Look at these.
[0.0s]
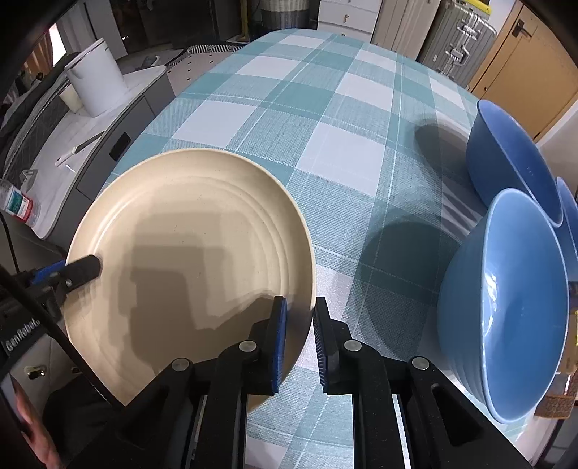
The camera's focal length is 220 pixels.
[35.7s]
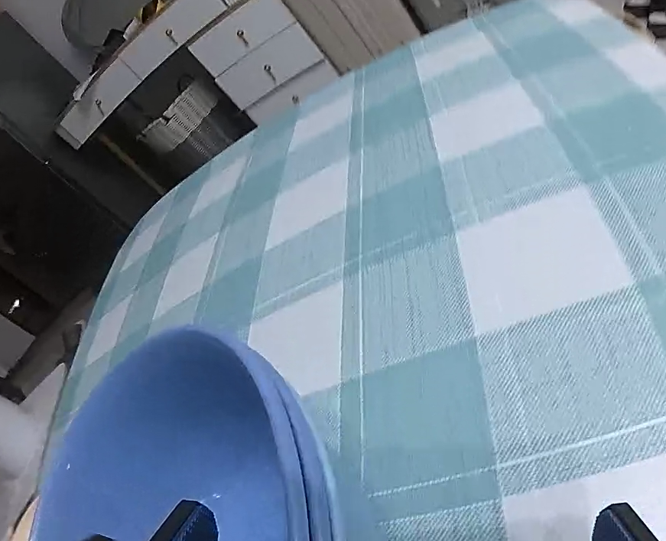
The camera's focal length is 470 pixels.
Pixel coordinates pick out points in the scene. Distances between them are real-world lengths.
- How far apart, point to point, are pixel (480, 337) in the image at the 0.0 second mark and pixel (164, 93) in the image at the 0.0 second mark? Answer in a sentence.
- The straight-line distance between pixel (480, 337) in the image at the 0.0 second mark and pixel (164, 93) in the image at the 0.0 second mark is 0.795 metres.
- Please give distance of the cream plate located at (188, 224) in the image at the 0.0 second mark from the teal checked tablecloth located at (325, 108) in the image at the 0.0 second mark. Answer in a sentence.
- Between the cream plate located at (188, 224) in the image at the 0.0 second mark and the teal checked tablecloth located at (325, 108) in the image at the 0.0 second mark, the distance is 0.194 metres.
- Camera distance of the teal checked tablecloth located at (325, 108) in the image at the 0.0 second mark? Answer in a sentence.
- Judging by eye, the teal checked tablecloth located at (325, 108) in the image at the 0.0 second mark is 0.217 metres from the camera.
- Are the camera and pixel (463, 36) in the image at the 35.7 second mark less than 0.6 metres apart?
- yes
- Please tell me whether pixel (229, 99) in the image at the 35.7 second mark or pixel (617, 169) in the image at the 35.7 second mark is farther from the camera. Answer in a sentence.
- Given pixel (229, 99) in the image at the 35.7 second mark and pixel (617, 169) in the image at the 35.7 second mark, the farther one from the lens is pixel (229, 99) in the image at the 35.7 second mark.
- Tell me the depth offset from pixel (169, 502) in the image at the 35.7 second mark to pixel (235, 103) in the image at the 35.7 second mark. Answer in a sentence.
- From the camera, pixel (235, 103) in the image at the 35.7 second mark is more distant than pixel (169, 502) in the image at the 35.7 second mark by 1.544 metres.
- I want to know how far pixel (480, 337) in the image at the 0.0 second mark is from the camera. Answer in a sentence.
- The camera depth at pixel (480, 337) in the image at the 0.0 second mark is 0.070 metres.
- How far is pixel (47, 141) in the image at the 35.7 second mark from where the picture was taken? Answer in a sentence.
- The z-distance from the camera to pixel (47, 141) in the image at the 35.7 second mark is 1.651 metres.
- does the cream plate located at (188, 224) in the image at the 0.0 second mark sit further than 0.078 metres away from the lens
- yes
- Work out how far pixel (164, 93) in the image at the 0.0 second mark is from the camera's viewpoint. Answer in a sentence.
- The estimated depth of pixel (164, 93) in the image at the 0.0 second mark from the camera is 0.445 metres.
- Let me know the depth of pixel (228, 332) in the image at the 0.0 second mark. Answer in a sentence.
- The distance between the lens and pixel (228, 332) in the image at the 0.0 second mark is 0.134 metres.
